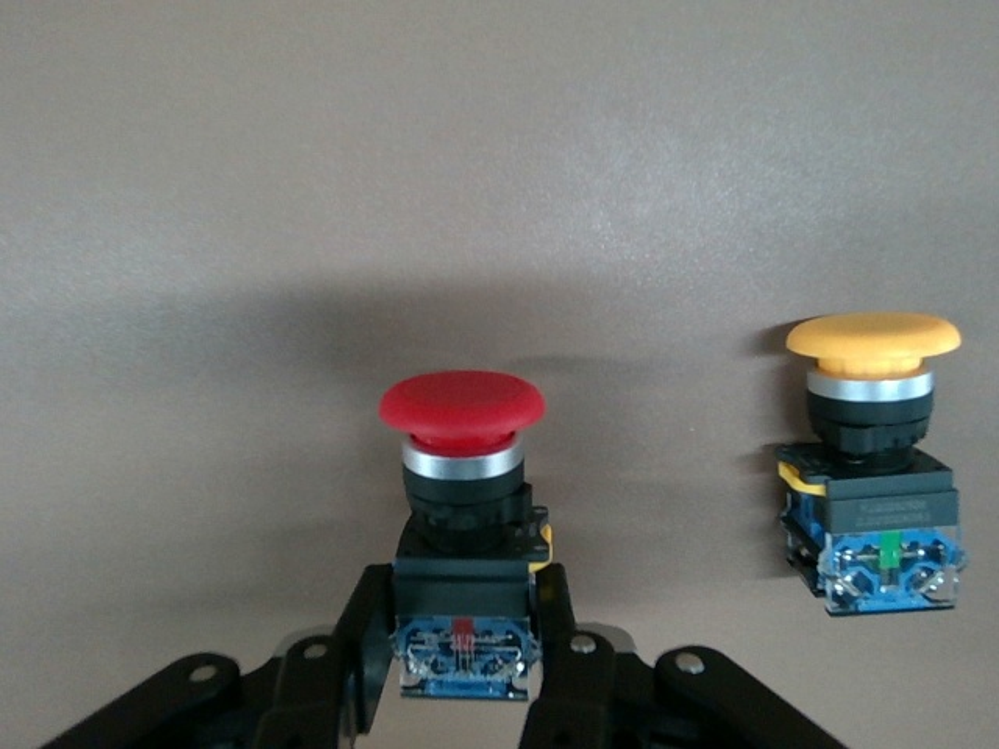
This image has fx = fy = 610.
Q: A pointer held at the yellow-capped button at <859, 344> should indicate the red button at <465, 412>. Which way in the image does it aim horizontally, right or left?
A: left
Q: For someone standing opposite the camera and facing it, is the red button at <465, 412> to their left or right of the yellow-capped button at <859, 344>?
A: right
